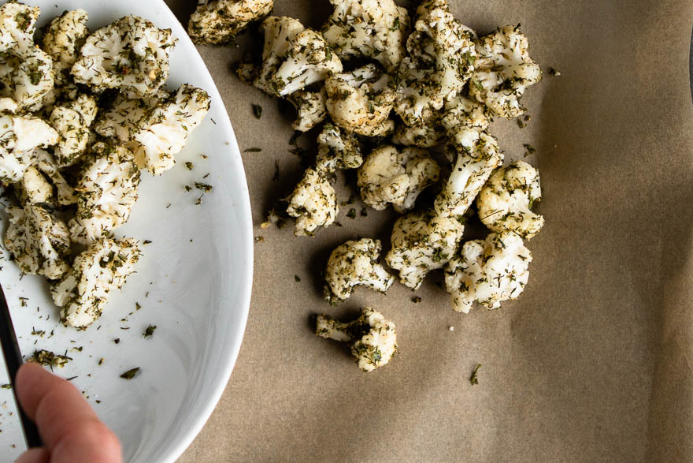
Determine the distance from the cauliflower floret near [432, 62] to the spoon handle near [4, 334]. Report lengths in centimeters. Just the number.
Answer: 19.0
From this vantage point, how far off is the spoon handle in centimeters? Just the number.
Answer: 46.2
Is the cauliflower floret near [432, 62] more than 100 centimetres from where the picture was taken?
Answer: No
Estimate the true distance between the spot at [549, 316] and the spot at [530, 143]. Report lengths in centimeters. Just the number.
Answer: 6.9
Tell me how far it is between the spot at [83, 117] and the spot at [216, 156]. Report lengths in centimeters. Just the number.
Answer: 5.1
